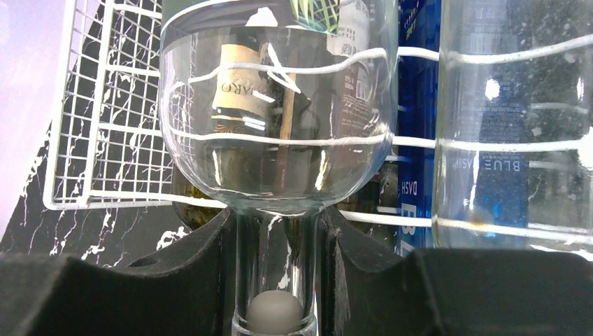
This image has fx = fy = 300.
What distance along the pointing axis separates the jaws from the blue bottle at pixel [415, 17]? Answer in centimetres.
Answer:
9.6 centimetres
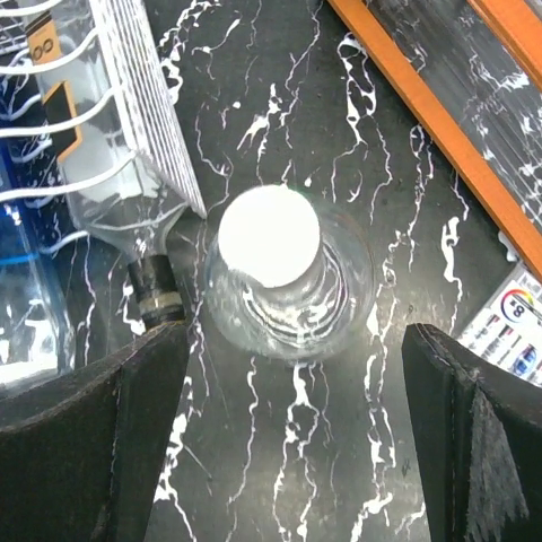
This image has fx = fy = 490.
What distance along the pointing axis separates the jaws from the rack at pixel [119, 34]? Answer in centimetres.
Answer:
20.0 centimetres
